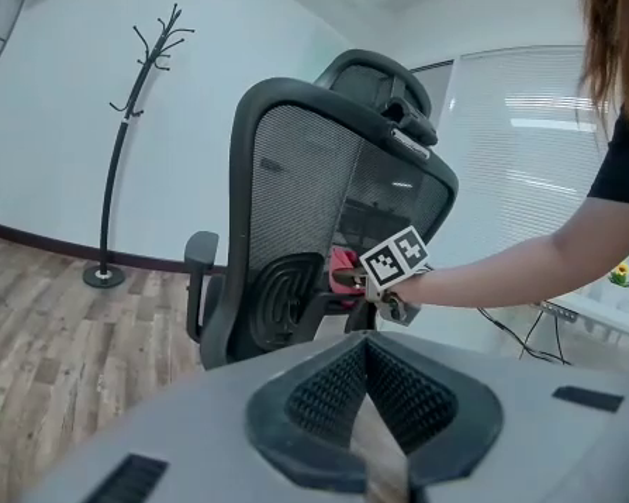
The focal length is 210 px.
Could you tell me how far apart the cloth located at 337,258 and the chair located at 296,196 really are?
15.6 cm
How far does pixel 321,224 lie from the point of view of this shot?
41.0 cm
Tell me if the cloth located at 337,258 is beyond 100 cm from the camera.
no
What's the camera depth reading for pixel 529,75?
63.1 cm
